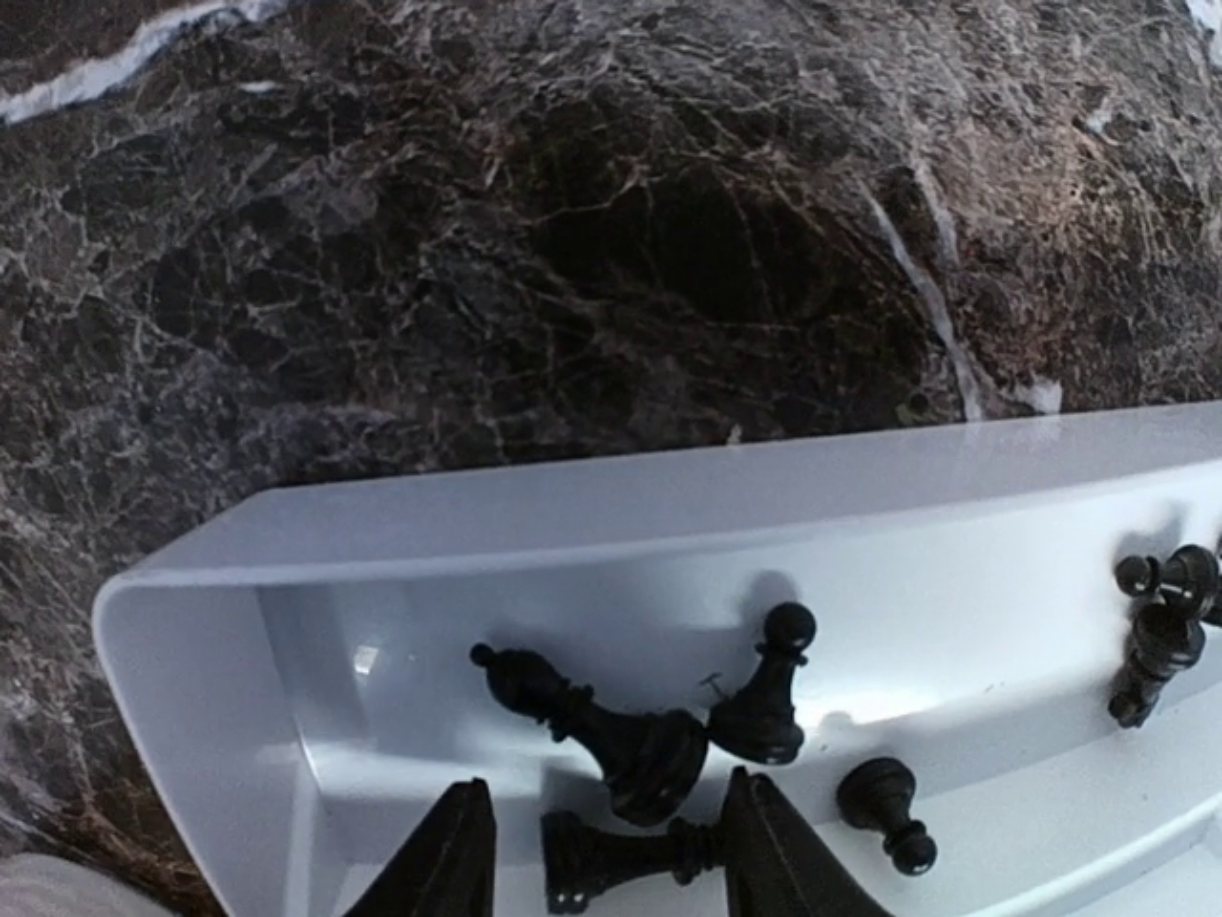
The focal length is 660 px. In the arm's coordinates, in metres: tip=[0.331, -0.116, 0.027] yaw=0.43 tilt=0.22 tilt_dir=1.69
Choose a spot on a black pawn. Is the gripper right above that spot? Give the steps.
Black pawn: pixel (753, 725)
Spot straight below the gripper: (610, 803)
Gap right in the image ≈ 0.023 m
Gap up in the image ≈ 0.012 m
Image right, in the arm's axes = (cos(yaw), sin(yaw)) = (cos(0.43), sin(0.43)) = (0.909, 0.417)
Image up, in the arm's axes = (-sin(yaw), cos(yaw)) = (-0.417, 0.909)
Move = gap right · image right + gap up · image up = 0.023 · (0.909, 0.417) + 0.012 · (-0.417, 0.909) = (0.016, 0.020) m
Goal = tip + move = (0.331, -0.116) + (0.016, 0.020) = (0.347, -0.096) m
Distance to move = √(0.016² + 0.020²) = 0.026 m
Lined up (within 0.02 m)? 0.026 ≥ 0.02, so no
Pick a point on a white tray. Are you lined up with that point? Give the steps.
White tray: pixel (302, 698)
Spot straight below the gripper: (610, 803)
Gap right in the image ≈ -0.050 m
Gap up in the image ≈ 0.014 m
Image right, in the arm's axes = (cos(yaw), sin(yaw)) = (cos(0.43), sin(0.43)) = (0.909, 0.417)
Image up, in the arm's axes = (-sin(yaw), cos(yaw)) = (-0.417, 0.909)
Move = gap right · image right + gap up · image up = -0.050 · (0.909, 0.417) + 0.014 · (-0.417, 0.909) = (-0.051, -0.008) m
Goal = tip + move = (0.331, -0.116) + (-0.051, -0.008) = (0.280, -0.124) m
Distance to move = √((-0.051)² + (-0.008)²) = 0.052 m
Lined up (within 0.02 m)? 0.052 ≥ 0.02, so no
